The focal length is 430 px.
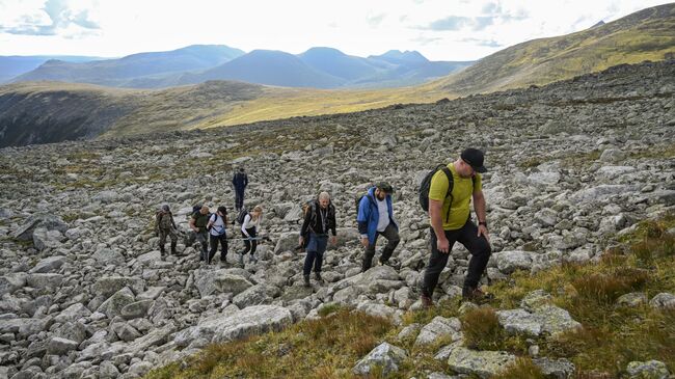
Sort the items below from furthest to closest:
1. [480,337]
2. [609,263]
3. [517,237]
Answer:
1. [517,237]
2. [609,263]
3. [480,337]

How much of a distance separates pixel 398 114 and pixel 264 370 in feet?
153

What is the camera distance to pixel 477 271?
25.5ft

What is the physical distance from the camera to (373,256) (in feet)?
38.9

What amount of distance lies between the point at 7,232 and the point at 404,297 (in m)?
21.5

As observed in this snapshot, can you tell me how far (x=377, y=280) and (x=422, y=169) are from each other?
48.7 ft

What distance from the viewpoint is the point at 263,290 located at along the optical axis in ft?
38.6

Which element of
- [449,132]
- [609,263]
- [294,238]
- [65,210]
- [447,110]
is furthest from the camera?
[447,110]

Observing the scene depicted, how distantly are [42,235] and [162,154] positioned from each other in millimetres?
24654

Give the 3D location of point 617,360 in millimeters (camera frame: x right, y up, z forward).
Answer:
(3332, -2040, 5074)

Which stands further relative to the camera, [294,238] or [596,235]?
[294,238]

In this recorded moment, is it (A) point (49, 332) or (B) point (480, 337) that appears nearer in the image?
(B) point (480, 337)

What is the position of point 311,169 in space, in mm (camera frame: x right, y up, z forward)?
(-1808, 1347, 29094)

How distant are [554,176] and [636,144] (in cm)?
756

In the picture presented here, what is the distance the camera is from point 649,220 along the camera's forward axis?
31.0ft

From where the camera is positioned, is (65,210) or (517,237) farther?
(65,210)

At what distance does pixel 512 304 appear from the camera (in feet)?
23.7

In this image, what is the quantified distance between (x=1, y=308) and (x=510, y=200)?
16.6 meters

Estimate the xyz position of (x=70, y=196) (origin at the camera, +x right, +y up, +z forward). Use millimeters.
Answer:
(-17932, -487, 28578)

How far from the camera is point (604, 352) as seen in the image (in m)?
5.28

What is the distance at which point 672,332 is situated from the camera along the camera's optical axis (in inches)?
205

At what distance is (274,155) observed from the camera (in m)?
35.7

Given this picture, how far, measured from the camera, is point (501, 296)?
773cm
